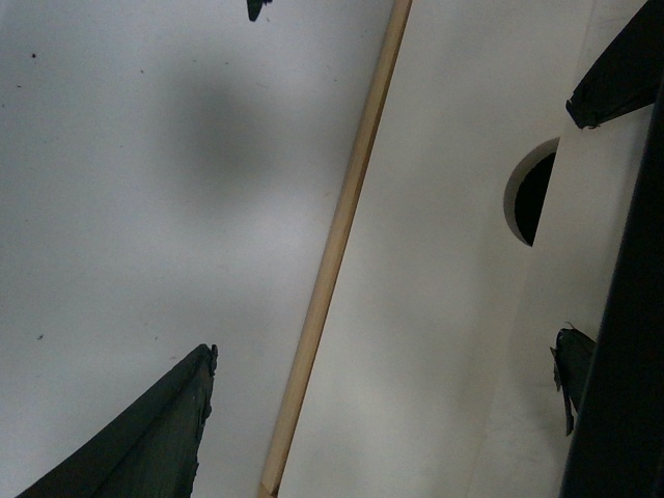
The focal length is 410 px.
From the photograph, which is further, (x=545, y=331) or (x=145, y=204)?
(x=145, y=204)

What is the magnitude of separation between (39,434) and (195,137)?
0.437ft

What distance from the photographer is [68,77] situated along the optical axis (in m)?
0.151

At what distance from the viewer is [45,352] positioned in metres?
0.157

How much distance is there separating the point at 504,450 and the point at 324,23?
197 mm

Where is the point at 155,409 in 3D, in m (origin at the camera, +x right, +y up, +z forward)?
(-0.033, -0.029, 0.076)

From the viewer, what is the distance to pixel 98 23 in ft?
0.505

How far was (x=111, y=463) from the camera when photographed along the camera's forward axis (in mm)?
65

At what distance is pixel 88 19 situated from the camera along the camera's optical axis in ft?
0.500

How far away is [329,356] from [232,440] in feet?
0.206

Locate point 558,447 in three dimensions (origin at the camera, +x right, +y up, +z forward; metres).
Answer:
(0.053, -0.045, 0.096)

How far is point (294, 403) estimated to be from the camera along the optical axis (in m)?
0.213

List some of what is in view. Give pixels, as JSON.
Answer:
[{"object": "half-round notch", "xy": [531, 197]}]

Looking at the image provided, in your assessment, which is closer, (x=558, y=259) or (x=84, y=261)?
(x=558, y=259)

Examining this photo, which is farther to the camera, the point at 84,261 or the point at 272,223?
the point at 272,223

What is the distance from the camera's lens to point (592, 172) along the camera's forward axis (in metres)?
0.102

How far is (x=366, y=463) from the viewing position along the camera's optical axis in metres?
0.172
